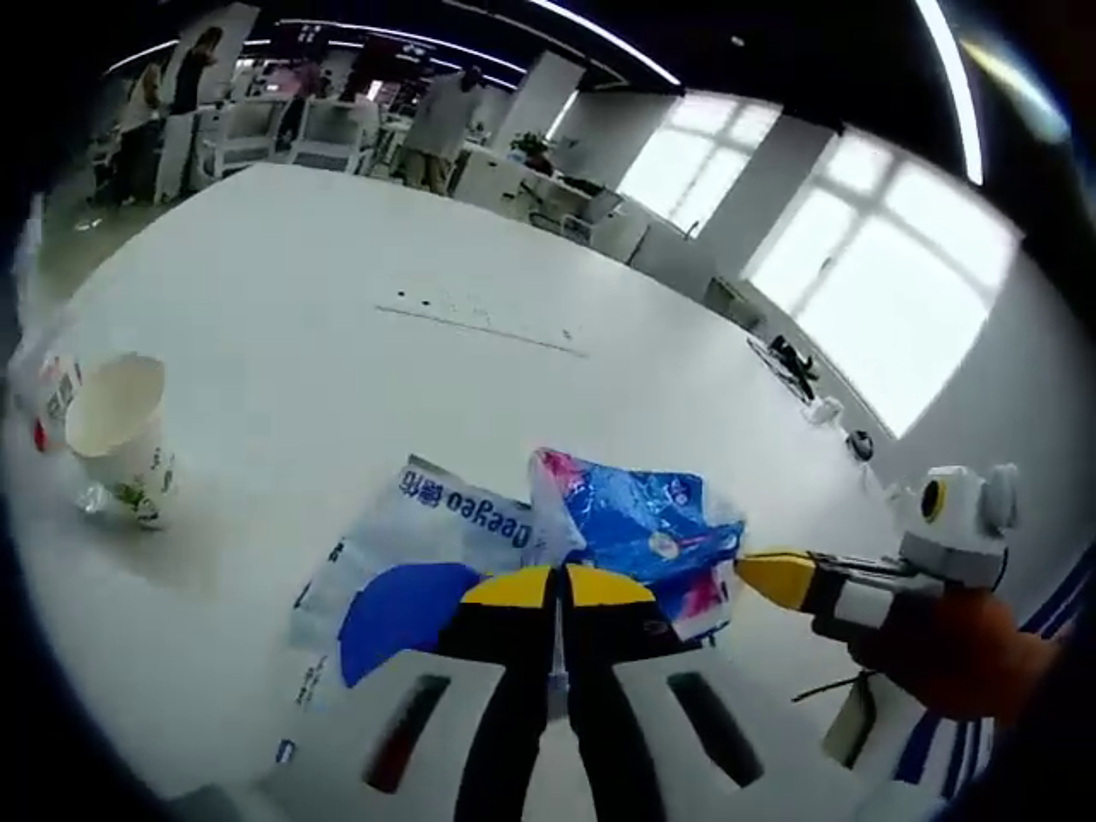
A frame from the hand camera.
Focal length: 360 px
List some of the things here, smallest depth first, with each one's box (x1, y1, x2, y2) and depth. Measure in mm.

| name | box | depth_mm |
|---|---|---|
| white plastic packaging bag | [289, 456, 533, 651] | 207 |
| white office chair | [529, 190, 623, 247] | 2884 |

